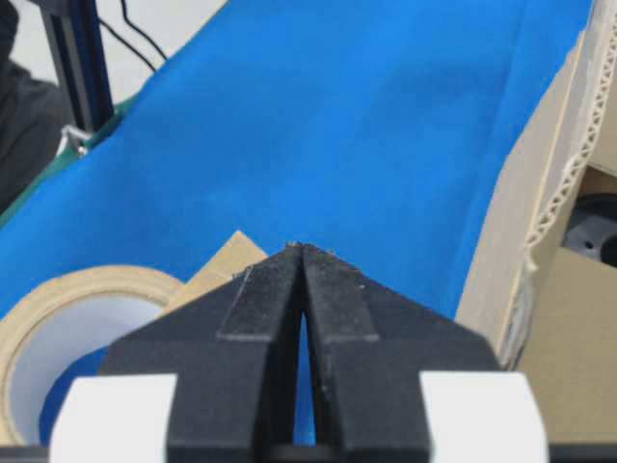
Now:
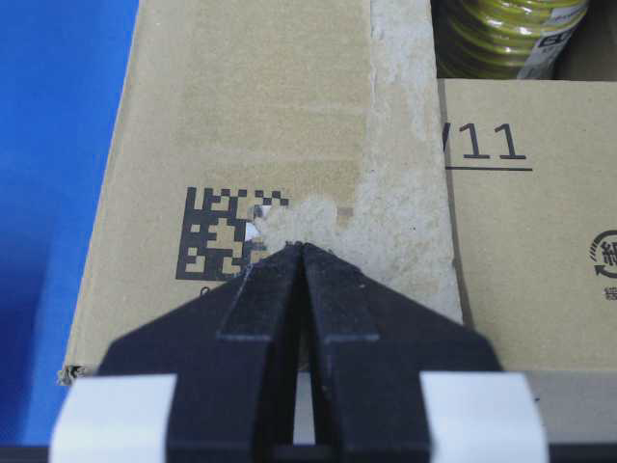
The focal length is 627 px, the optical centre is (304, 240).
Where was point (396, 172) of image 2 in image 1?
out of view
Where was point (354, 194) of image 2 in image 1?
out of view
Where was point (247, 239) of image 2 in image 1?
out of view
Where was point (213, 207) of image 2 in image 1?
out of view
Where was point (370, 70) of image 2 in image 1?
out of view
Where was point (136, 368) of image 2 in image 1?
on the gripper
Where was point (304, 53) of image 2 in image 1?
out of view
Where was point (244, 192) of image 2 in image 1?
out of view
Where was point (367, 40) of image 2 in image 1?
out of view
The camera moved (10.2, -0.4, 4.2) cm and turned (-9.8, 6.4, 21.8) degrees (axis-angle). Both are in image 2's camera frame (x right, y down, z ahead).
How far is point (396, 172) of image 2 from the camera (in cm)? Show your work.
Match in image 1: out of view, so can't triangulate
Depth by eye ~ 16.2 cm
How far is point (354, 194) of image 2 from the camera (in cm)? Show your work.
Match in image 1: out of view, so can't triangulate
Depth by eye ~ 15.8 cm
